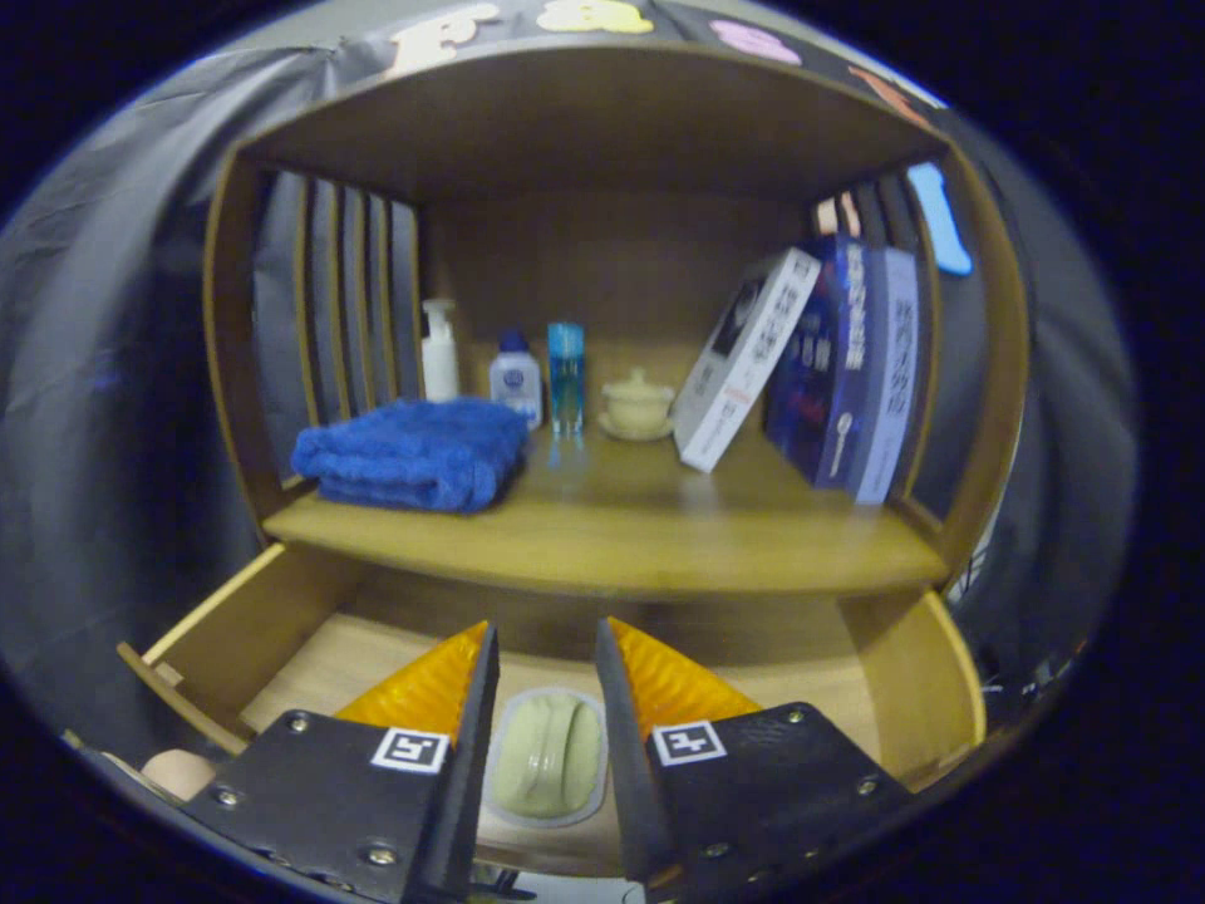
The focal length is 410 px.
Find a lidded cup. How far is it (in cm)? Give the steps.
Location: (638, 404)
Endpoints: (599, 402), (670, 409)
Span in the image = sqrt((670 - 599)**2 + (409 - 402)**2) = 71 px
Actual span ~ 7.6 cm
Distance from the camera = focal length * actual span / span in the image = 410 * 7.6 / 71 = 43.9 cm
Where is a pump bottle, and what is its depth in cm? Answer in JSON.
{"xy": [439, 352], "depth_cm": 45.8}
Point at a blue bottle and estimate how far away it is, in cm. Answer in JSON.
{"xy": [565, 364], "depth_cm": 42.7}
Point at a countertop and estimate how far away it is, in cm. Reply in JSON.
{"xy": [613, 534], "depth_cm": 26.8}
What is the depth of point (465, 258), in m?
0.479
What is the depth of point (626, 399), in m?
0.409
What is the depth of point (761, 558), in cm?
23.0
